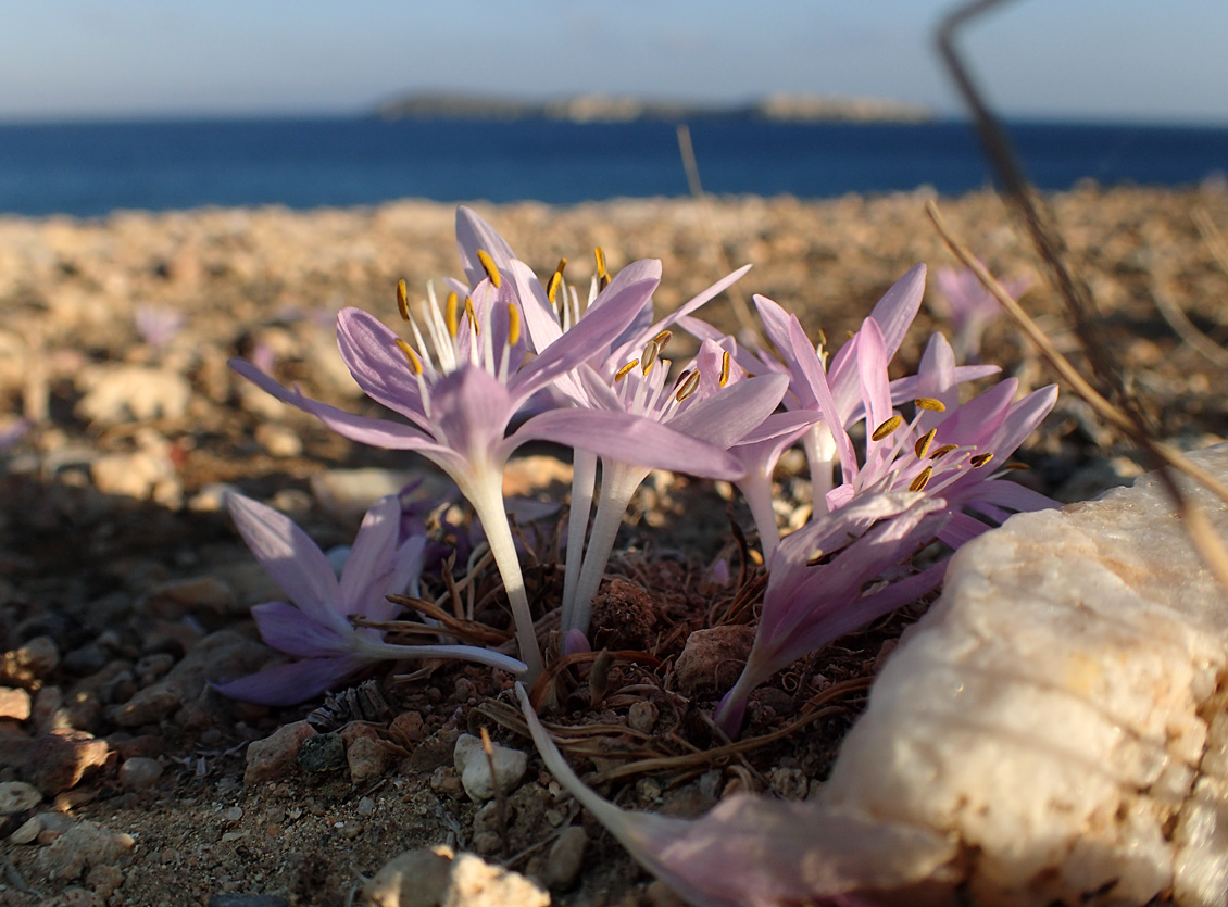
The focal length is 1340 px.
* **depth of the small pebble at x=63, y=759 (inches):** 7
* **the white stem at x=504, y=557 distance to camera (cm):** 17
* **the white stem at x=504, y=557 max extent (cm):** 3
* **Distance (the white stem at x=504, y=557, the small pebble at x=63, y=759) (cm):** 7
